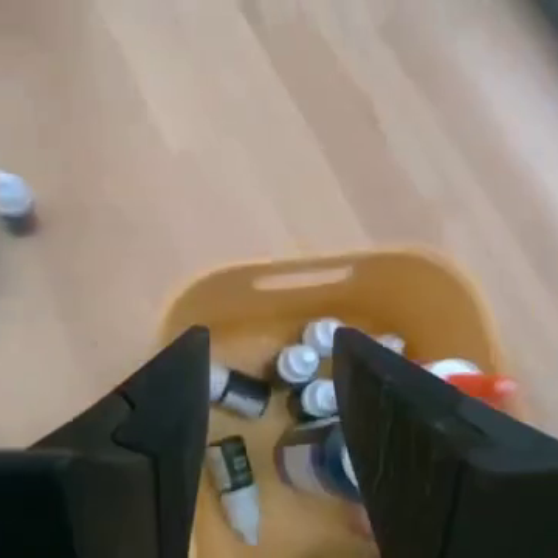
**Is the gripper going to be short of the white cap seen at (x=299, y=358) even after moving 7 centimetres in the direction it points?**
yep

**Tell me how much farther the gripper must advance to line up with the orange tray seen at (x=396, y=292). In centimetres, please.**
approx. 13.0 centimetres

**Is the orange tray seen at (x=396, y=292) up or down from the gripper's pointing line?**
down

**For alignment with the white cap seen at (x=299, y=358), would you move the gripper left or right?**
right

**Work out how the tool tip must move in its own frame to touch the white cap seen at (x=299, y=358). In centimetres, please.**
2.5 centimetres to the right / 6.2 centimetres down / 11.3 centimetres forward

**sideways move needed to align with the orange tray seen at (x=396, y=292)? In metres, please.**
0.073 metres to the right

